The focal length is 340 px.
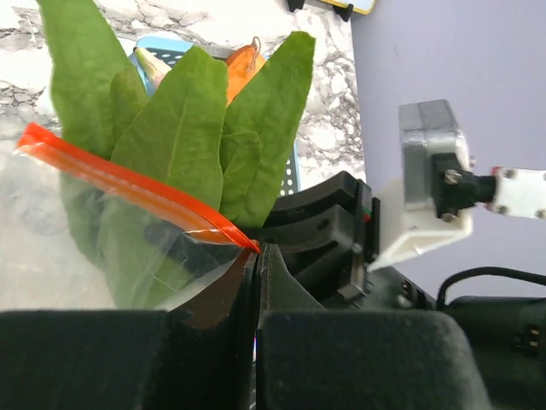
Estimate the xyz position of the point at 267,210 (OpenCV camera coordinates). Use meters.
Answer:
(-0.005, 0.001, 0.186)

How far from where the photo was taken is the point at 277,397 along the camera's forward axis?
1.12 inches

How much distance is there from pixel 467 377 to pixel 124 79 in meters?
0.170

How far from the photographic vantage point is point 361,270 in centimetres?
15.4

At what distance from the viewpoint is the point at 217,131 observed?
15.0cm

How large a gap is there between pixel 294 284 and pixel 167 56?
1.059 ft

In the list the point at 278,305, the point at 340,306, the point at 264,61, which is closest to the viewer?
the point at 278,305

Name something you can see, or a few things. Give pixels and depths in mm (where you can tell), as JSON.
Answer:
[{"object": "green leafy vegetable", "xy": [183, 128], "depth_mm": 143}, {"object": "clear zip-top bag", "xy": [60, 231]}]

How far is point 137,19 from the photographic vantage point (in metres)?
0.384

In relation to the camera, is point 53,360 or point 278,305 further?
point 278,305

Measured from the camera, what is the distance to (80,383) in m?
0.029

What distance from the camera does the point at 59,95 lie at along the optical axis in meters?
0.152

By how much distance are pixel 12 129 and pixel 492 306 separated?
397mm

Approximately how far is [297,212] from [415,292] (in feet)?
0.288

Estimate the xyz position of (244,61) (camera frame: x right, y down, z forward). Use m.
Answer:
(-0.035, -0.162, 0.365)

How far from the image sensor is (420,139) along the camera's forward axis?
13.4 centimetres

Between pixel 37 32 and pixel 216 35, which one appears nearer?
pixel 37 32

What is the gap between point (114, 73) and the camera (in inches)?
6.18
